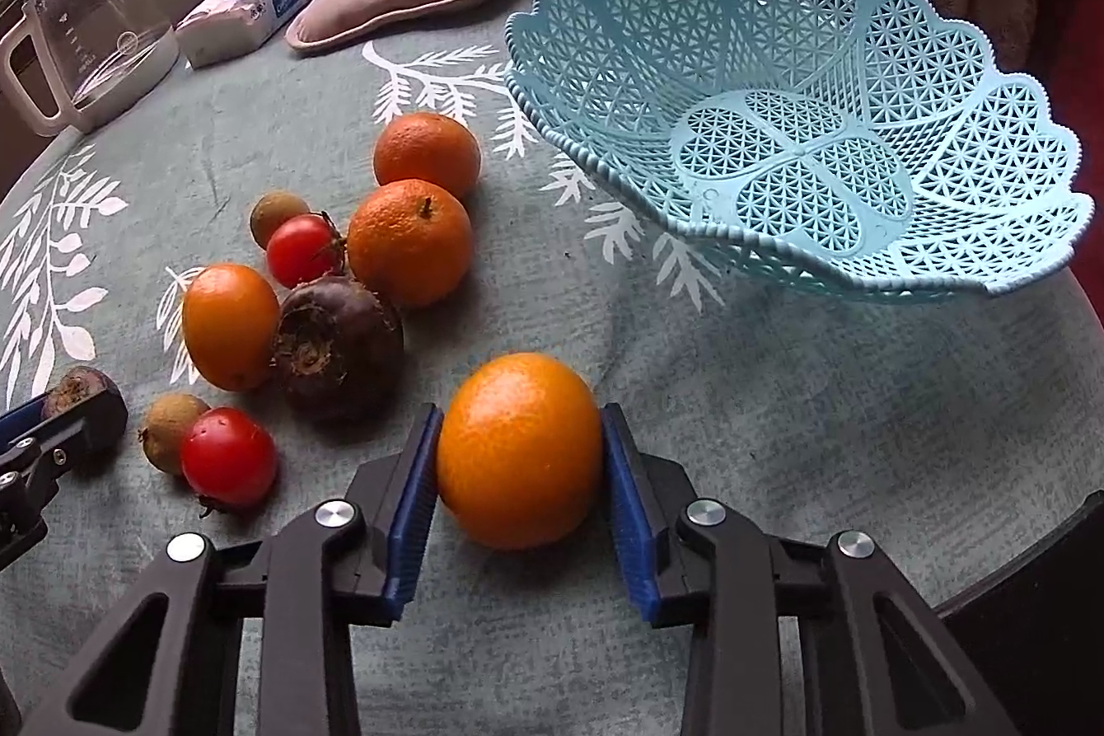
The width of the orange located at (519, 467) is 3.4 centimetres.
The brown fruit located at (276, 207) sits 17.6 centimetres from the camera.
